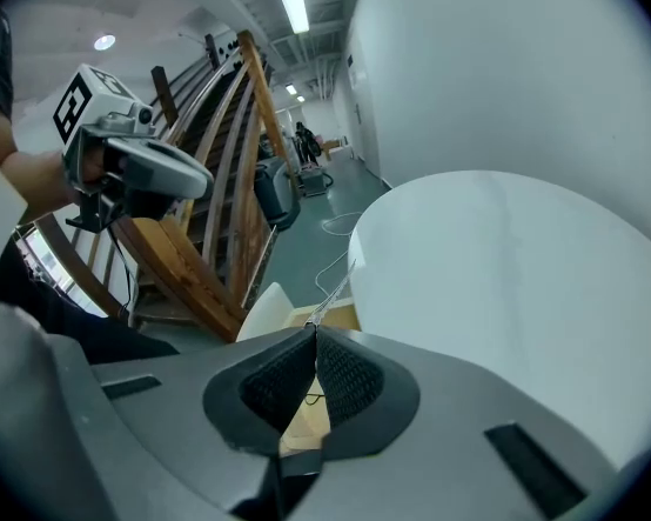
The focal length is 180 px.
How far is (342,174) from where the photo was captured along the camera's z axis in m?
2.957

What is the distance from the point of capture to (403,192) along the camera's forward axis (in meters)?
0.322

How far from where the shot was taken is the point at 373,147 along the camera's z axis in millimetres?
2217

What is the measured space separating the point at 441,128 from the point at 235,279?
59.82 inches

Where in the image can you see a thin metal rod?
[331, 298]

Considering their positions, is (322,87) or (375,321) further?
(322,87)

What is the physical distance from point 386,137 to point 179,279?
2147 mm

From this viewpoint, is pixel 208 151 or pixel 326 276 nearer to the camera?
pixel 208 151

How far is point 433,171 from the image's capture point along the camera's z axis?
98.3 centimetres

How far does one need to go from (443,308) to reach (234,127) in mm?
1512

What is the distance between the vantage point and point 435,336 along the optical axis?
0.426 ft

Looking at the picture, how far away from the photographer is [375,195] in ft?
6.736

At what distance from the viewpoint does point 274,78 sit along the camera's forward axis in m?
2.685

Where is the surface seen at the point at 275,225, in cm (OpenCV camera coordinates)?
(-51.9, -36.2, 176.6)

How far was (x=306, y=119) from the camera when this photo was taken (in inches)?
131.20

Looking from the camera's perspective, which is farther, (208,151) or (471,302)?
(208,151)

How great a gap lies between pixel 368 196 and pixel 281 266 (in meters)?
1.372

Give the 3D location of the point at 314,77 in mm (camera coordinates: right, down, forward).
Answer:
(-213, -3939, 2668)
